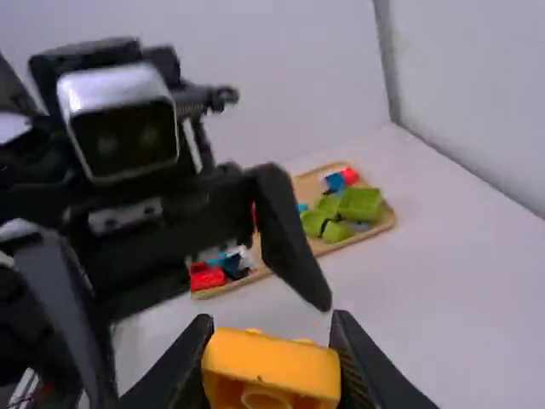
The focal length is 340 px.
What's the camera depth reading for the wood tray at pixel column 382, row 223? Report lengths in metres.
The wood tray at pixel column 382, row 223 sits about 0.562 m away.

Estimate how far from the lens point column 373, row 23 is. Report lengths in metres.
The depth is 0.758 m.

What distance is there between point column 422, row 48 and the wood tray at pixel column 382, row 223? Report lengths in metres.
Looks like 0.385 m.

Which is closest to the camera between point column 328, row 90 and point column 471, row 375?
It looks like point column 471, row 375 is nearer.

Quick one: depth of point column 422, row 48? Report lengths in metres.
Somewhere near 0.672 m.

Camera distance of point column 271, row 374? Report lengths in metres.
The depth is 0.073 m.

